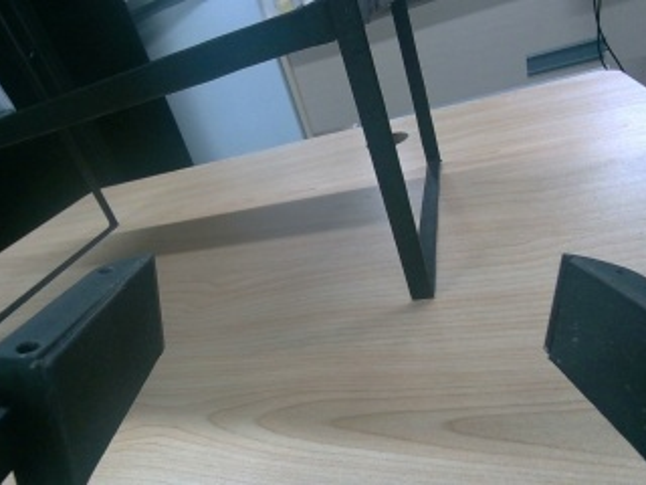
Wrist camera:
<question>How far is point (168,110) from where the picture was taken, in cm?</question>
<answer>165.0 cm</answer>
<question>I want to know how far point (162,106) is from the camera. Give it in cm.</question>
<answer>163.2 cm</answer>
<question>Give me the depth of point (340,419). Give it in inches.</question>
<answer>7.5 in</answer>
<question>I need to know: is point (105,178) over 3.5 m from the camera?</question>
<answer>no</answer>
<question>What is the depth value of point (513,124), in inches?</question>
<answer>17.3 in</answer>
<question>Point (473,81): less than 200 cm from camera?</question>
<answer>yes</answer>
